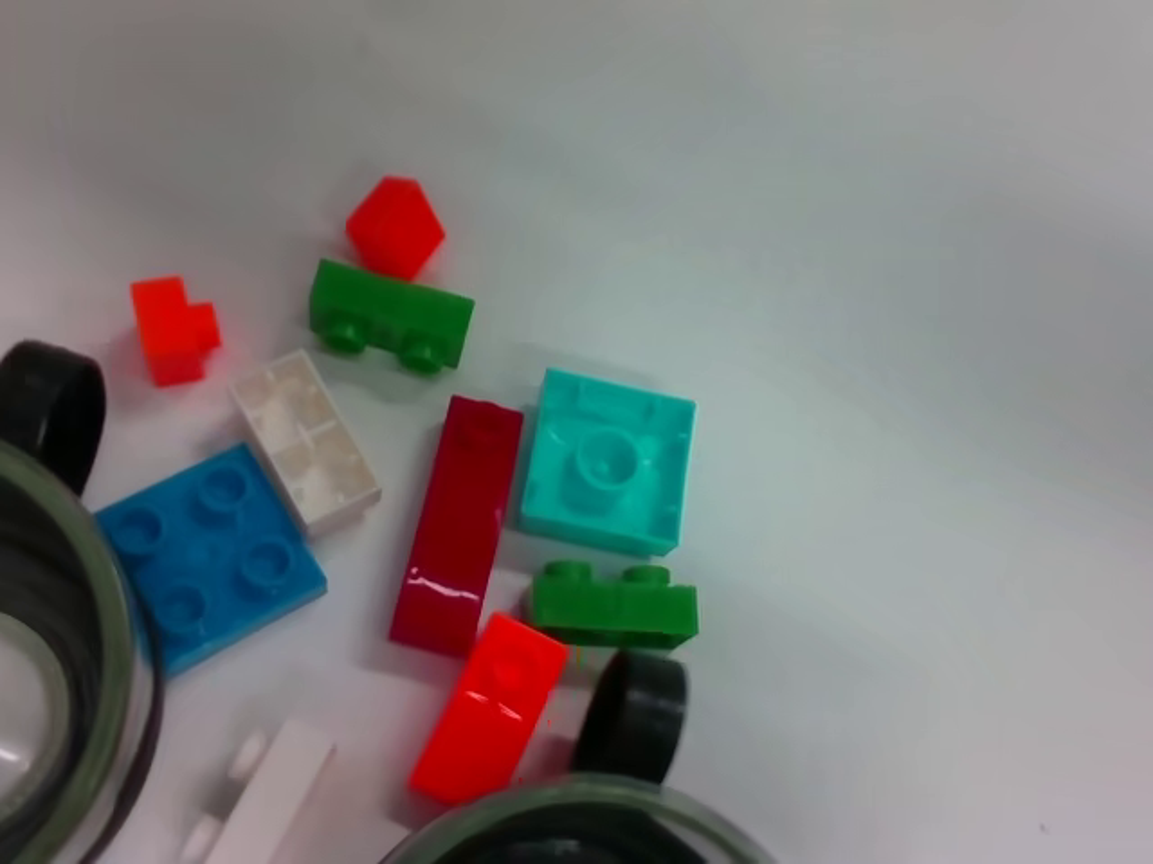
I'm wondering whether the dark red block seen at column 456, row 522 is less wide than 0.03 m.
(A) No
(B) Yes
(B)
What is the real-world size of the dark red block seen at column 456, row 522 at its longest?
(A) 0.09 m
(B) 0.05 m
(B)
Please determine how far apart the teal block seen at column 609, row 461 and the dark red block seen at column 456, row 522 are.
0.03 m
